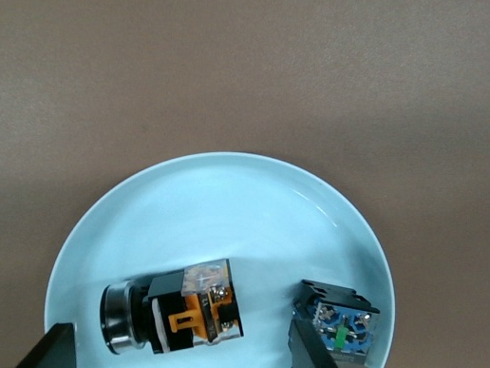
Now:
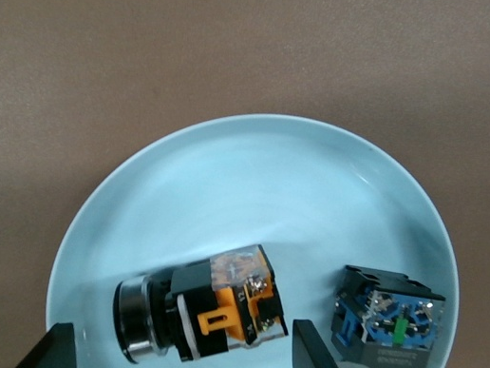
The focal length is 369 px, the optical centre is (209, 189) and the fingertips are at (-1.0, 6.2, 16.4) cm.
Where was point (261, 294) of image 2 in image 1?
[222, 300]
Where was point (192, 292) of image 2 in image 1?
[165, 297]
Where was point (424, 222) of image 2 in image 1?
[367, 247]
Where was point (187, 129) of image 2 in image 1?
[168, 162]
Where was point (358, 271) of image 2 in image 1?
[311, 285]
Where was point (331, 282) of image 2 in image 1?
[289, 294]
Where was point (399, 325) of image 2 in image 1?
[340, 332]
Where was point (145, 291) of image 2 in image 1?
[127, 294]
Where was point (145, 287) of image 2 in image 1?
[128, 291]
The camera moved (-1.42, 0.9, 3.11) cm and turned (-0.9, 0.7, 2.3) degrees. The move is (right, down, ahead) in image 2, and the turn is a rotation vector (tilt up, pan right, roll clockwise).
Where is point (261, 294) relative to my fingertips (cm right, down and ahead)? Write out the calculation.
Same point in image 1: (222, 300)
Lens distortion: small
Corrected for the turn = (222, 300) rotated by (0.9, -0.7, -2.3) degrees = (222, 293)
Shift in x = 222 - 261 = -39 px
Pixels from centre = 222 - 209 = 13 px
Depth = (focal length * move right - pixels from centre * move ahead) / shift = (369 * (-1.42) - 13 * 3.11) / (-39) = (-523.98 - 40.43) / (-39) = -564.41 / (-39) = 14.5 cm
Right of the camera = (x - centre x) * depth / focal length = (261 - 209) * 14.5 / 369 = 2.0 cm
Down from the camera = (y - centre y) * depth / focal length = (294 - 189) * 14.5 / 369 = 4.1 cm
Offset = (right, down, depth) - fingertips = (2.0, 4.1, 14.5) - (-1.0, 6.2, 16.4) = (3.0, -2.1, -1.9) cm
Between the fingers? no
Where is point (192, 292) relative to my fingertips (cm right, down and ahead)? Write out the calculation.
Same point in image 1: (165, 297)
Lens distortion: small
Corrected for the turn = (165, 297) rotated by (0.9, -0.7, -2.3) degrees = (165, 293)
Shift in x = 165 - 192 = -27 px
Pixels from centre = 165 - 209 = -44 px
Depth = (focal length * move right - pixels from centre * move ahead) / shift = (369 * (-1.42) - (-44) * 3.11) / (-27) = (-523.98 - (-136.84)) / (-27) = -387.14 / (-27) = 14.3 cm
Right of the camera = (x - centre x) * depth / focal length = (192 - 209) * 14.3 / 369 = -0.7 cm
Down from the camera = (y - centre y) * depth / focal length = (292 - 189) * 14.3 / 369 = 4.0 cm
Offset = (right, down, depth) - fingertips = (-0.7, 4.0, 14.3) - (-1.0, 6.2, 16.4) = (0.3, -2.2, -2.1) cm
Between the fingers? no
